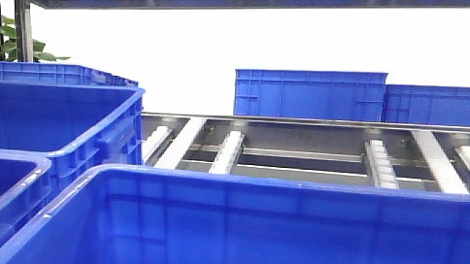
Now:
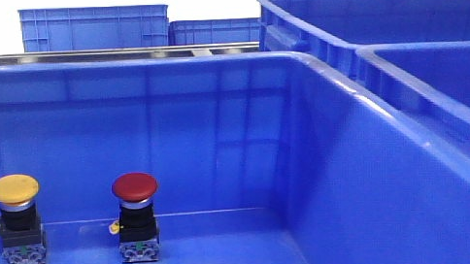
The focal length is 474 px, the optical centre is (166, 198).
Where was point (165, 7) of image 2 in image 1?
[384, 75]
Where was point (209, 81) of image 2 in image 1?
[448, 219]
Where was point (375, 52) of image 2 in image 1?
out of view
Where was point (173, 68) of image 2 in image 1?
[412, 201]
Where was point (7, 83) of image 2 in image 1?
[247, 193]
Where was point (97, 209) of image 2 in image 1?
out of view
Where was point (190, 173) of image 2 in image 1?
out of view
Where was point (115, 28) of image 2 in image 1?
[326, 92]
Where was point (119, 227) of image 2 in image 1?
out of view
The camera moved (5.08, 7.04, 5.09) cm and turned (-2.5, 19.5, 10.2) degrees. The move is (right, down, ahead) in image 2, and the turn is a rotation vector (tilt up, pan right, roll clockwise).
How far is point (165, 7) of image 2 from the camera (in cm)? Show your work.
Same point in image 1: (384, 75)
Lens distortion: small
With the camera's turn undone = (384, 75) rotated by (2.5, -19.5, -10.2) degrees = (187, 43)
Parallax in y = 43 − 7 = 36 px
Pixels from centre = 43 − 198 = -155 px
Depth = (focal length × move down − pixels from centre × move ahead) ÷ parallax = (474 × 7.04 − (-155) × 5.09) ÷ 36 = (3336.96 − (-788.95)) ÷ 36 = 4125.91 ÷ 36 = 114.6 cm
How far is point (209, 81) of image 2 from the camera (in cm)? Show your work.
Same point in image 1: (448, 219)
Lens distortion: small
With the camera's turn undone = (448, 219) rotated by (2.5, -19.5, -10.2) degrees = (259, 166)
Parallax in y = 166 − 81 = 85 px
Pixels from centre = 166 − 198 = -32 px
Depth = (focal length × move down − pixels from centre × move ahead) ÷ parallax = (474 × 7.04 − (-32) × 5.09) ÷ 85 = (3336.96 − (-162.88)) ÷ 85 = 3499.84 ÷ 85 = 41.2 cm
